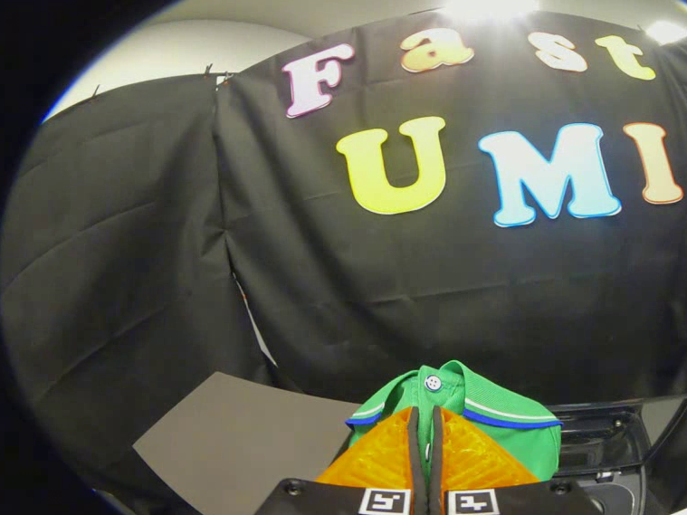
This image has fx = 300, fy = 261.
(1) Give the depth of the dark washing machine lid at (x=624, y=420) relative to the camera. I need it in millimetres.
Solution: roughly 172 millimeters
(2) Give the depth of the grey board at (x=234, y=447) relative to the camera. I need it in millimetres.
Solution: roughly 317 millimeters
(3) Give the depth of the spot at pixel (x=644, y=329) relative to the camera. I need it in millimetres.
Solution: roughly 550 millimeters
(4) Give the depth of the spot at pixel (x=389, y=357) relative to the camera. I need it in millimetres.
Solution: roughly 975 millimeters
(5) Give the depth of the spot at pixel (x=586, y=209) relative to the camera. I need it in millimetres.
Solution: roughly 603 millimeters
(6) Give the depth of the spot at pixel (x=229, y=337) relative to the camera. I need it in millimetres.
Solution: roughly 1000 millimeters
